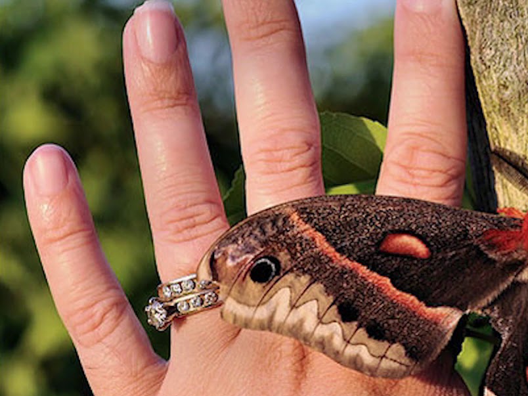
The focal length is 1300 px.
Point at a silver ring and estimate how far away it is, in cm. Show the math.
Pixel: (180, 301)
Opposite edges: (146, 314), (218, 286)
Apparent size = sqrt((218 - 146)**2 + (314 - 286)**2) = 77 px
Actual size ~ 1.9 cm
Distance from the camera = focal length * actual size / apparent size = 1300 * 1.9 / 77 = 32.1 cm
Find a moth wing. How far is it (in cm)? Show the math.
Pixel: (360, 276)
Opposite edges: (198, 274), (511, 276)
Apparent size = sqrt((511 - 198)**2 + (276 - 274)**2) = 313 px
Actual size ~ 6.4 cm
Distance from the camera = focal length * actual size / apparent size = 1300 * 6.4 / 313 = 26.6 cm
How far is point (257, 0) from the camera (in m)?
0.339
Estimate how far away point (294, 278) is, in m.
0.263
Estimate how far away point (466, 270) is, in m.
0.265
